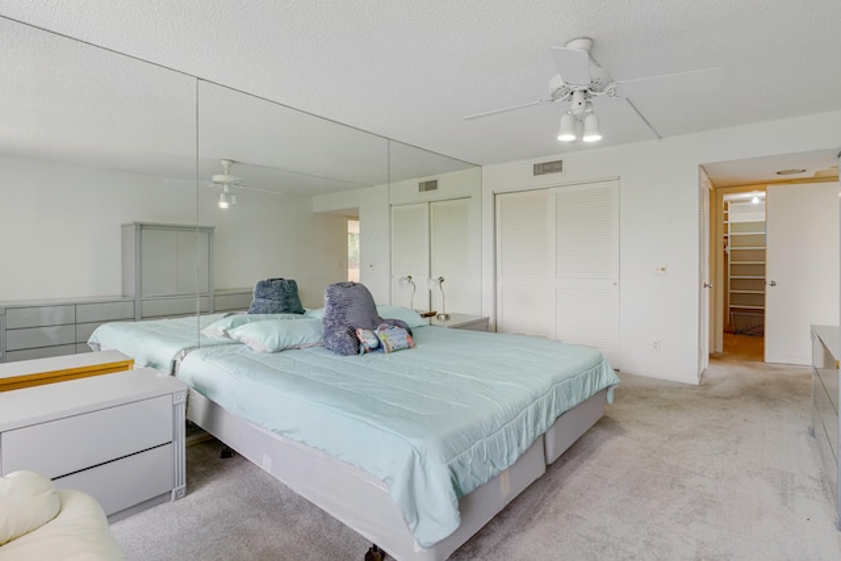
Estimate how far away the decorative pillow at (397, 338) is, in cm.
301.2
